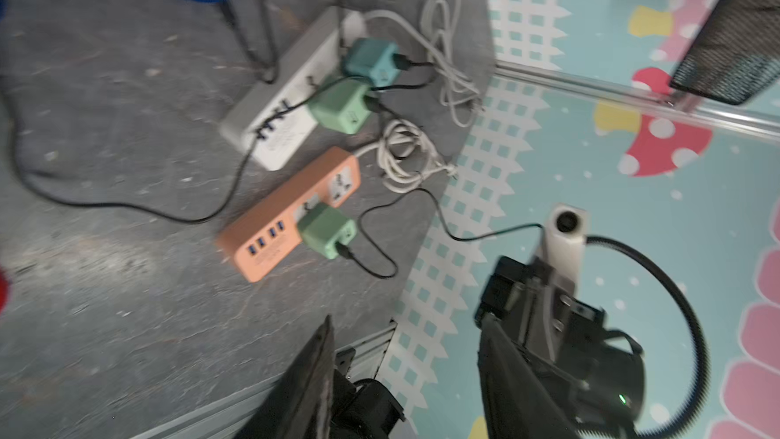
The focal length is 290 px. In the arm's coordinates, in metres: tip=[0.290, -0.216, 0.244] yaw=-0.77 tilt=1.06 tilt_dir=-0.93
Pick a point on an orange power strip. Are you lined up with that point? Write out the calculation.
Orange power strip: pixel (263, 235)
Spot straight below the gripper: (103, 161)
Gap right in the image ≈ 0.061 m
Gap up in the image ≈ -0.099 m
Image right, in the arm's axes = (cos(yaw), sin(yaw)) = (cos(-0.77), sin(-0.77)) = (0.718, -0.696)
Image up, in the arm's axes = (-sin(yaw), cos(yaw)) = (0.696, 0.718)
Move = gap right × image right + gap up × image up = 0.061 × (0.718, -0.696) + (-0.099) × (0.696, 0.718) = (-0.025, -0.114) m
Target = tip + move = (0.290, -0.216) + (-0.025, -0.114) = (0.265, -0.330) m
Distance to move = √((-0.025)² + (-0.114)²) = 0.117 m
Lined up (within 0.02 m)? 0.117 ≥ 0.02, so no
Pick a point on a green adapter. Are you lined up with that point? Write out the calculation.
Green adapter: pixel (324, 227)
Spot straight below the gripper: (103, 161)
Gap right in the image ≈ 0.104 m
Gap up in the image ≈ -0.112 m
Image right, in the arm's axes = (cos(yaw), sin(yaw)) = (cos(-0.77), sin(-0.77)) = (0.718, -0.696)
Image up, in the arm's axes = (-sin(yaw), cos(yaw)) = (0.696, 0.718)
Move = gap right × image right + gap up × image up = 0.104 × (0.718, -0.696) + (-0.112) × (0.696, 0.718) = (-0.003, -0.153) m
Target = tip + move = (0.290, -0.216) + (-0.003, -0.153) = (0.287, -0.369) m
Distance to move = √((-0.003)² + (-0.153)²) = 0.153 m
Lined up (within 0.02 m)? 0.153 ≥ 0.02, so no
